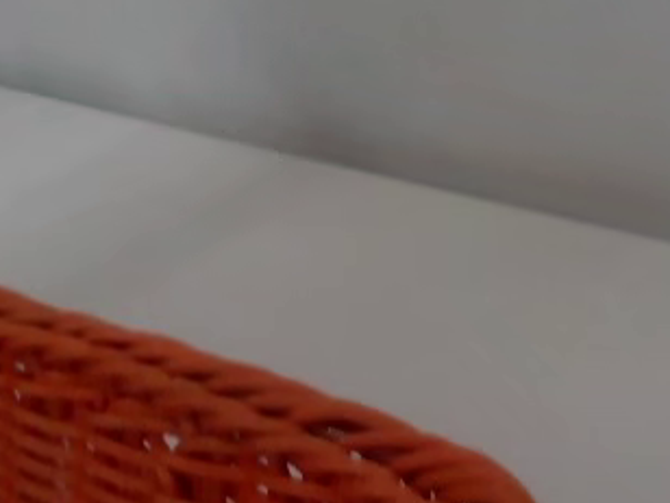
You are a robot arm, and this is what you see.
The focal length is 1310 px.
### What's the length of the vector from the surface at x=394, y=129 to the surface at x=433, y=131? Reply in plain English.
~0.8 in

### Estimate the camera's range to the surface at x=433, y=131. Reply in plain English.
The surface at x=433, y=131 sits about 19.0 in away.

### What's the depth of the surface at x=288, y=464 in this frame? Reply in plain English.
8.5 in, roughly.

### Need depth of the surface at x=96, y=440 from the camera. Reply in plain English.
Close to 10.0 in.

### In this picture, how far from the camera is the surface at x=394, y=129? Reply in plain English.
The depth is 19.6 in.

